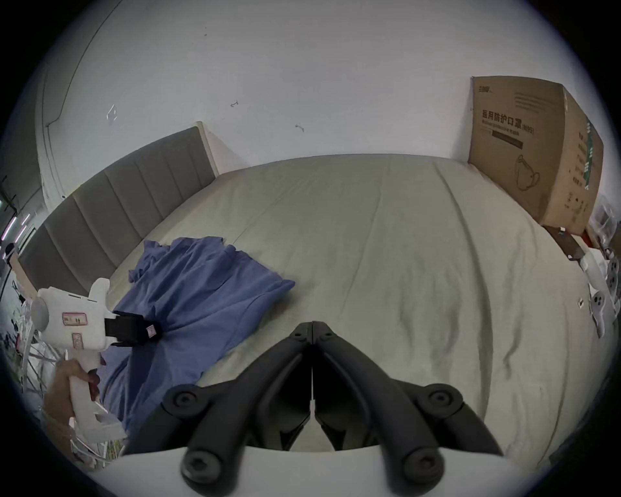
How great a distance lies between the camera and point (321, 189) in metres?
0.54

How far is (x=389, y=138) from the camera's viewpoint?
0.76 meters

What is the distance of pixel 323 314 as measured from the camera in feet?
0.78

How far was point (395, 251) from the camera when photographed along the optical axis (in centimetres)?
29.9

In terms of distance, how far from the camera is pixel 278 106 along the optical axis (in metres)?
0.75

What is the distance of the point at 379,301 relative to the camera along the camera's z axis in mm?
237

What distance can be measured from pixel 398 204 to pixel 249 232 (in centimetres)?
36.9

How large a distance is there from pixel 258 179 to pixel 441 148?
0.94 metres

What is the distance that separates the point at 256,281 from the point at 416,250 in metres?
0.28

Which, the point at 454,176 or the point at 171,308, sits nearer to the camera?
the point at 171,308

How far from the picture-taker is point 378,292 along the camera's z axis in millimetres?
246

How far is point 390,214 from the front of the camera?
38.6 cm

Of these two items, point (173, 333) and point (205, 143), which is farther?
point (205, 143)

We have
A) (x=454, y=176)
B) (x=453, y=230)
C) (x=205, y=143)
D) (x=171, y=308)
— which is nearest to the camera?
(x=171, y=308)

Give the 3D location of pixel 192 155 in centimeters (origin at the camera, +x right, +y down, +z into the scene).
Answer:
(-65.4, -52.2, 80.1)

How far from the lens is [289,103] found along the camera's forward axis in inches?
28.74

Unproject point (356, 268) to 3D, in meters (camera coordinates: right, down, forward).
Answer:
(0.074, 0.031, 0.288)

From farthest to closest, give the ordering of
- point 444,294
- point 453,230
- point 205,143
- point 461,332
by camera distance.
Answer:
point 205,143
point 453,230
point 444,294
point 461,332

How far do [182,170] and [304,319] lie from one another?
3.198 feet

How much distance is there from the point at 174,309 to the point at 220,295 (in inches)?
4.05

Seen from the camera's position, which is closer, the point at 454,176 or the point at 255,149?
the point at 454,176

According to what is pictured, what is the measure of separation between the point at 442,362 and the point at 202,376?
307 millimetres

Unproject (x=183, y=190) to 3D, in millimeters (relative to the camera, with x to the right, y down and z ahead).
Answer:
(-657, -302, 777)
